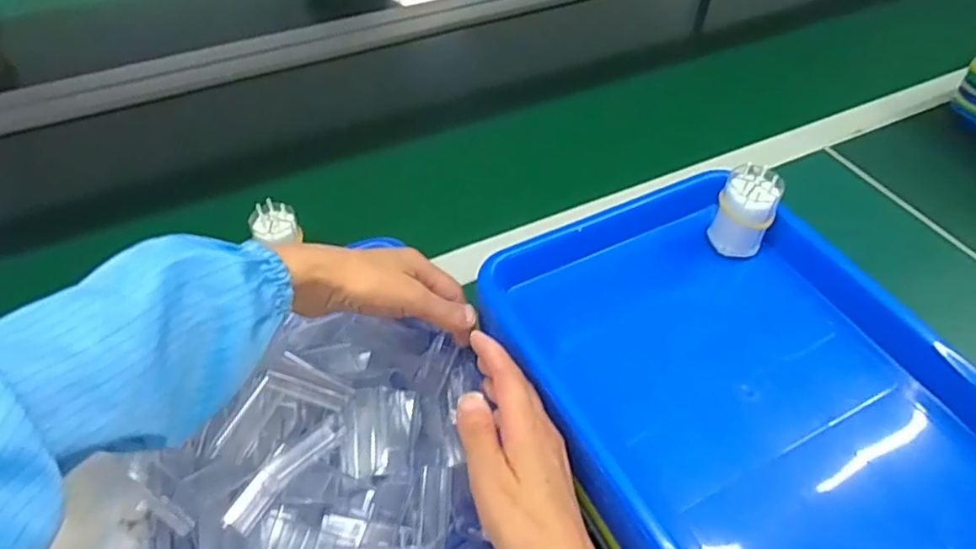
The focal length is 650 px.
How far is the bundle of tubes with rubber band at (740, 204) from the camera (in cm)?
49.1
